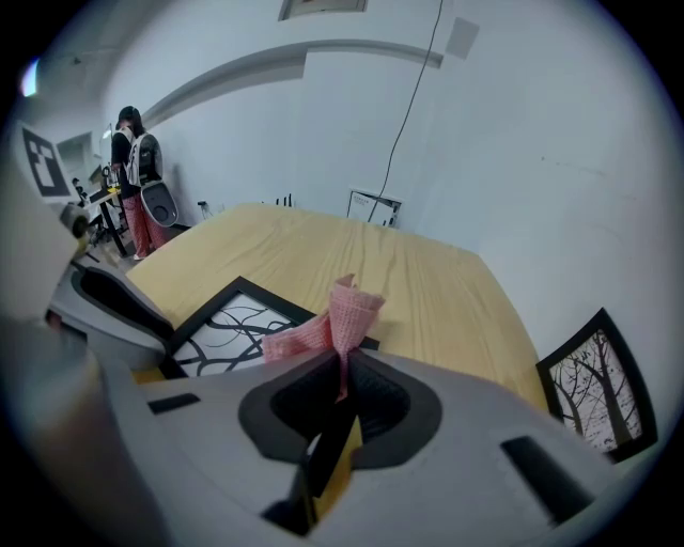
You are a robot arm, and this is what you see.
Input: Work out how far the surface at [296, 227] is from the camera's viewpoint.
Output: approximately 288mm
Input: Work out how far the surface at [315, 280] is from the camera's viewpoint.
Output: approximately 186mm
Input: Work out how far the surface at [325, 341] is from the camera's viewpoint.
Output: approximately 108mm
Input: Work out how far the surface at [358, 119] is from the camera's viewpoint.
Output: approximately 632mm
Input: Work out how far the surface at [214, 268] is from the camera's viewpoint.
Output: approximately 176mm
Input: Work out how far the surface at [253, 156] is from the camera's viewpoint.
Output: approximately 893mm
